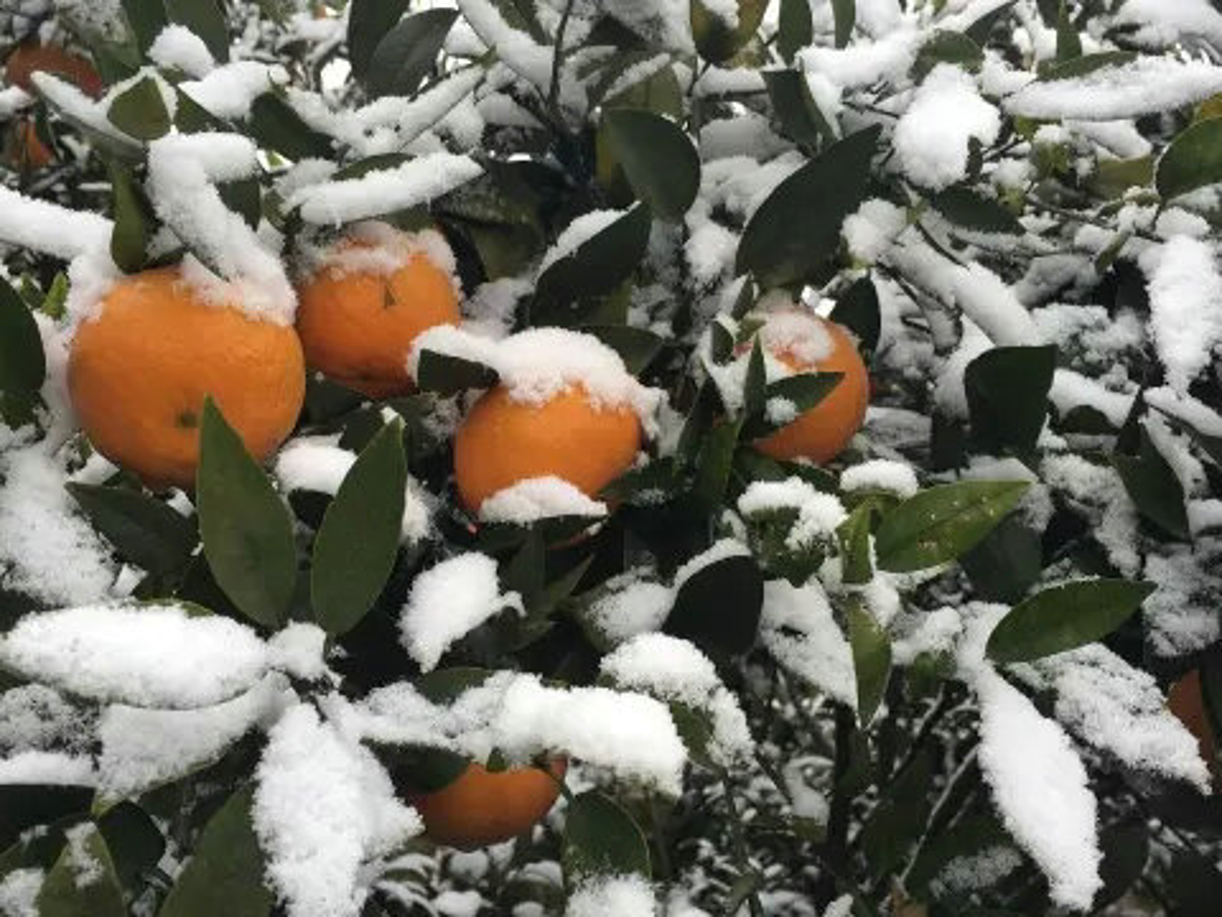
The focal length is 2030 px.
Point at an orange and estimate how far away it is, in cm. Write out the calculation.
Pixel: (176, 375)
Opposite edges: (70, 368), (304, 385)
Span in pixels = sqrt((304 - 70)^2 + (385 - 368)^2) = 235 px
Physical span: about 7.3 cm
Distance = focal length * physical span / span in pixels = 2030 * 7.3 / 235 = 63.1 cm
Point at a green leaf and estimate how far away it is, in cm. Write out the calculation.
Pixel: (243, 526)
Opposite edges: (207, 401), (273, 627)
Span in pixels = sqrt((273 - 207)^2 + (627 - 401)^2) = 235 px
Physical span: about 6.6 cm
Distance = focal length * physical span / span in pixels = 2030 * 6.6 / 235 = 57.0 cm
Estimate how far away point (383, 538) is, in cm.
57.7
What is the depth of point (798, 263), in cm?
71.1
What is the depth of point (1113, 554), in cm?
74.1
